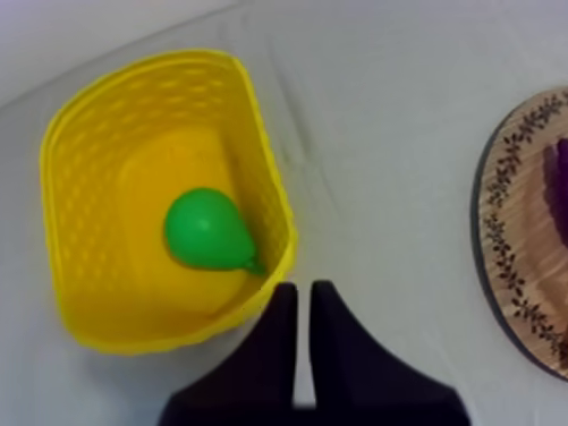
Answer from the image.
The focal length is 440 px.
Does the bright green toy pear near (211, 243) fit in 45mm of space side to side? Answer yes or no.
No.
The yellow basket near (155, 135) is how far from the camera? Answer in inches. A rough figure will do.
About 17in.
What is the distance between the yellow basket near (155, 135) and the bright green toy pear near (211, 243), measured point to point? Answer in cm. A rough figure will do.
About 14cm.
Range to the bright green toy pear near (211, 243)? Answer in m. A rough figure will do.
About 0.36m.
